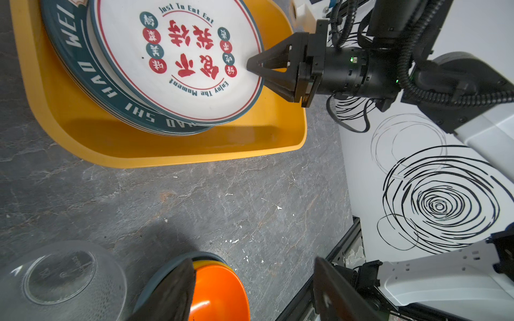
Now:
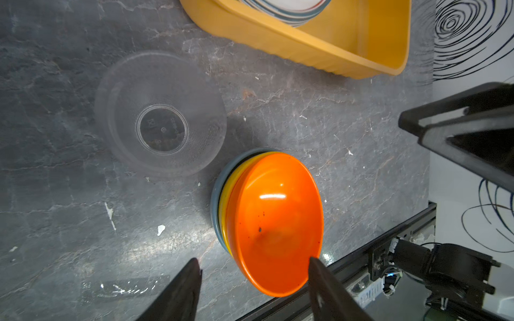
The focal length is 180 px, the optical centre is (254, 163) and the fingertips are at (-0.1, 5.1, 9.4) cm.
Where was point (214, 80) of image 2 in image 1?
[125, 196]
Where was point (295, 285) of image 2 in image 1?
out of view
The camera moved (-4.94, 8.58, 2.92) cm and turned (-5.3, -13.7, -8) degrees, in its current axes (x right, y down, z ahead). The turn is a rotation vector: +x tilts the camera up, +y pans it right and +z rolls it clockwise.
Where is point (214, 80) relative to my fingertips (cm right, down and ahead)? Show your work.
In image 1: (125, 196)
Lens distortion: small, but non-square pixels can throw off triangulation
Estimated depth ≈ 20.4 cm
Right of the camera ≈ -4.6 cm
Down from the camera ≈ -8.8 cm
Offset = (right, down, depth) - fingertips = (-4.6, -8.8, 20.4) - (-0.1, 5.1, 9.4) = (-4.5, -13.9, 11.0) cm
If I closed now, would that point be between the fingertips? no
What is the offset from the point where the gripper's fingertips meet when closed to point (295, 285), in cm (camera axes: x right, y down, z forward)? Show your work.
In image 1: out of view, so can't triangulate
Estimated depth ≈ 15.9 cm
Right of the camera ≈ 3.6 cm
Down from the camera ≈ 10.1 cm
Offset = (right, down, depth) - fingertips = (3.6, 10.1, 15.9) - (-0.1, 5.1, 9.4) = (3.7, 5.0, 6.5) cm
If I closed now, would that point be between the fingertips? no
